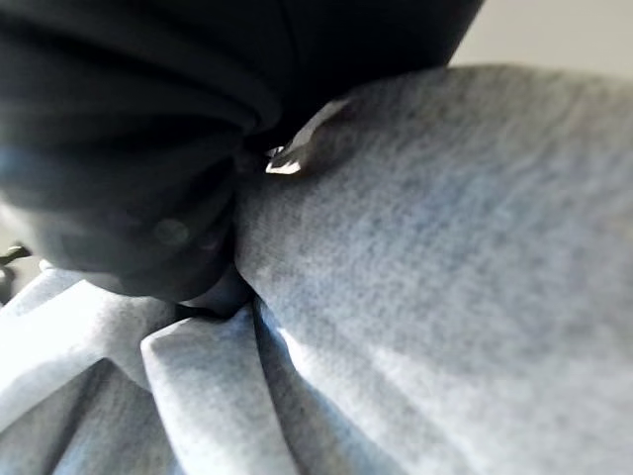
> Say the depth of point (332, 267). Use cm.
The camera is 6.8 cm from point (332, 267).
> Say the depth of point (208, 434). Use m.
Roughly 0.074 m.
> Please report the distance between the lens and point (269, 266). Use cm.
Estimated at 7.4 cm.
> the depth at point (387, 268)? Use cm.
Around 6.0 cm.
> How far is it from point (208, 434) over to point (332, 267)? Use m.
Around 0.050 m, point to point.
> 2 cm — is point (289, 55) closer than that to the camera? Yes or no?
no
